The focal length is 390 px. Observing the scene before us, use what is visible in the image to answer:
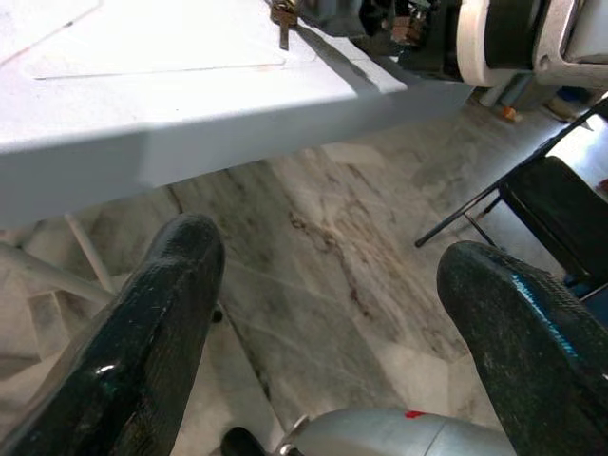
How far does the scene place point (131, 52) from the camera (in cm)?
17.5

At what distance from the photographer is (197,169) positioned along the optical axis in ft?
0.602

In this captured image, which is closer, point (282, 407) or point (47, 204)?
point (47, 204)

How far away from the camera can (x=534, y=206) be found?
100.2 cm

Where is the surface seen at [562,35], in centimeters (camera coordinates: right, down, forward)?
(11.1, -8.2, 16.0)

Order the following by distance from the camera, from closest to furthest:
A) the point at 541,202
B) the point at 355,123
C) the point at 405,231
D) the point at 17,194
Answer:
the point at 17,194, the point at 355,123, the point at 541,202, the point at 405,231

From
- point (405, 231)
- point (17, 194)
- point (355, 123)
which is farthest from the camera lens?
point (405, 231)

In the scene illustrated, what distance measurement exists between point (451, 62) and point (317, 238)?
89.7 cm

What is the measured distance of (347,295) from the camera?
101.9 cm

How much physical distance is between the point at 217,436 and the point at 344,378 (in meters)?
0.309

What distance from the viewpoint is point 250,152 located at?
0.200 metres

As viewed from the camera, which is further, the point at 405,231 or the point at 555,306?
the point at 405,231

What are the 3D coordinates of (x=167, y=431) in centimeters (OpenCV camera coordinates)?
(-2.4, 3.6, 6.7)

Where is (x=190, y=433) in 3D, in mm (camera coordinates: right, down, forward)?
(-211, 391, 724)

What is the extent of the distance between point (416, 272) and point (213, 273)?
114.2 cm

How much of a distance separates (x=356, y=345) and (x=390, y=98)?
0.801 m

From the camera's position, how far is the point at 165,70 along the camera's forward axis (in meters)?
0.176

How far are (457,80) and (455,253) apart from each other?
15.2cm

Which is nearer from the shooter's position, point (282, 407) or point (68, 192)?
point (68, 192)

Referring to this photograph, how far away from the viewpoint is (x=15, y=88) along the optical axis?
0.457 feet

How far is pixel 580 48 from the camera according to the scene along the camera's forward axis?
0.160 meters

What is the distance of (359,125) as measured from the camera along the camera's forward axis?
0.245 metres

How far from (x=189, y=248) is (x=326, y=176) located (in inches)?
46.47
